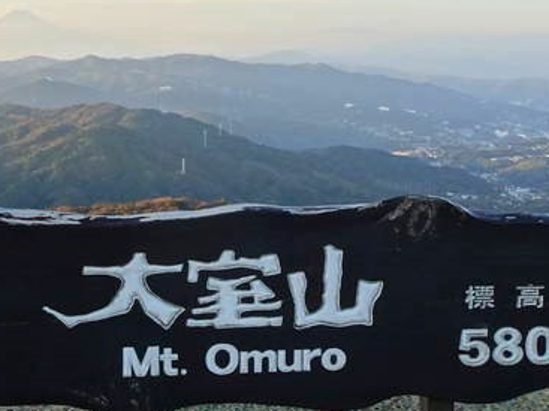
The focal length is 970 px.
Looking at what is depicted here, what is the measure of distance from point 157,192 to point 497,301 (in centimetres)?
6144

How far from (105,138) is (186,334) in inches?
2891

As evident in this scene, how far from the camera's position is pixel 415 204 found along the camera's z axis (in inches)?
146

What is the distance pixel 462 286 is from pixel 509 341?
28 centimetres

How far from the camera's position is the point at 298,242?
366 cm

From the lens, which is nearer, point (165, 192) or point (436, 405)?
point (436, 405)

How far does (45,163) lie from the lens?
6839cm

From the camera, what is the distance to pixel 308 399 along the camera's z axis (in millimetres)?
3762

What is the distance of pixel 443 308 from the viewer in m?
3.78

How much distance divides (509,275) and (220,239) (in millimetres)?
1115

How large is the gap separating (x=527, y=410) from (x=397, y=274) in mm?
2344

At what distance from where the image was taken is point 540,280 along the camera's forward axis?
3812 mm

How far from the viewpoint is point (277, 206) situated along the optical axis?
11.9ft

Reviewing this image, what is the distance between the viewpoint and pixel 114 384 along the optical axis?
364 centimetres

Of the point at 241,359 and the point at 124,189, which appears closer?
the point at 241,359

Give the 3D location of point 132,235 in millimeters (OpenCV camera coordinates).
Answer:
(-521, 109, 3563)

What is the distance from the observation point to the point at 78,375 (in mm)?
3610

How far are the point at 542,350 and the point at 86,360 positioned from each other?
5.68 feet

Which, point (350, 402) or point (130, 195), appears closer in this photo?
point (350, 402)

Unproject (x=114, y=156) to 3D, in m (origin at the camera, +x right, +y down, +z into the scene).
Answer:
(-11.92, -3.66, 71.95)

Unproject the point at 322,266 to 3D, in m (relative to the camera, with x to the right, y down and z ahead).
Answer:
(0.18, 0.23, 3.69)
